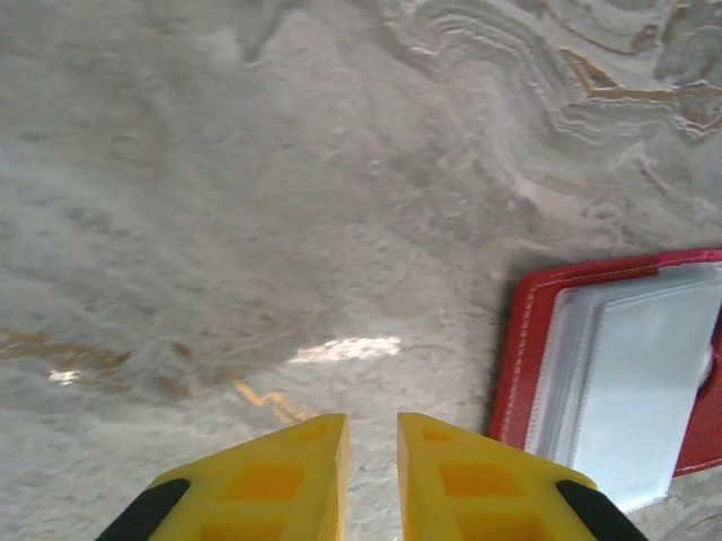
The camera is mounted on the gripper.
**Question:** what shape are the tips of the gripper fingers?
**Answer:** They taper toward the middle, like wedges with flat inner faces.

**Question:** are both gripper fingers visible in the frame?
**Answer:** yes, both are

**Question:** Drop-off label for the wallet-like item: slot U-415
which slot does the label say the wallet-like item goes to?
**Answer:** slot U-415

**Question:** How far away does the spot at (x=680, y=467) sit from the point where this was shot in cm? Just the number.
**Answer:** 18.9

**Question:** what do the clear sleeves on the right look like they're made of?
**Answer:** They look like clear or frosted plastic.

